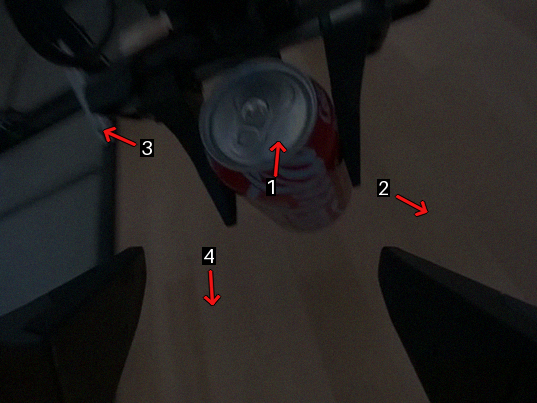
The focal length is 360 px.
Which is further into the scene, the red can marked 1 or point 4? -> Point 4
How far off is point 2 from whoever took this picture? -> 31 centimetres
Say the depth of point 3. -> 52 centimetres
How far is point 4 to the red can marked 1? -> 21 centimetres
